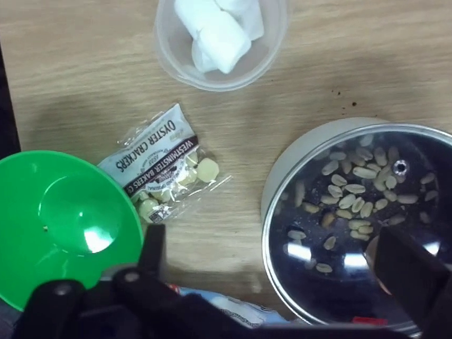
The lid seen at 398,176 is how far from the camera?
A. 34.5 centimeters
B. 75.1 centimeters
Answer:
A. 34.5 centimeters
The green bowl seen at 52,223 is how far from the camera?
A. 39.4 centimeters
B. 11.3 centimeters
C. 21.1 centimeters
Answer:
A. 39.4 centimeters
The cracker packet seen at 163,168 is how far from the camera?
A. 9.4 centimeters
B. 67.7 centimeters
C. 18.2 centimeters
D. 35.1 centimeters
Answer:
D. 35.1 centimeters
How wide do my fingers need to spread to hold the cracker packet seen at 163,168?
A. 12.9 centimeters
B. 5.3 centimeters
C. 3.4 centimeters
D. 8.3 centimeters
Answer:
D. 8.3 centimeters
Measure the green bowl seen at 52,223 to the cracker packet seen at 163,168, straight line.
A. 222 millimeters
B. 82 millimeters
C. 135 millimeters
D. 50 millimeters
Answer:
C. 135 millimeters
